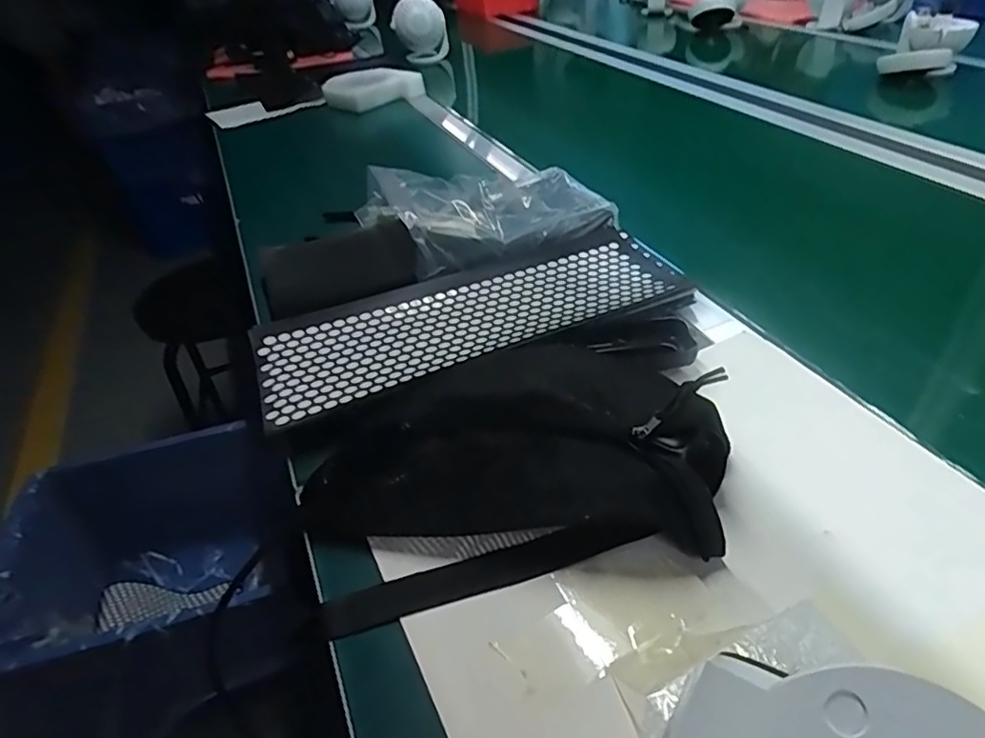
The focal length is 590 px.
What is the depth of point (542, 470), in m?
0.341
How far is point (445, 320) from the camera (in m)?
0.522
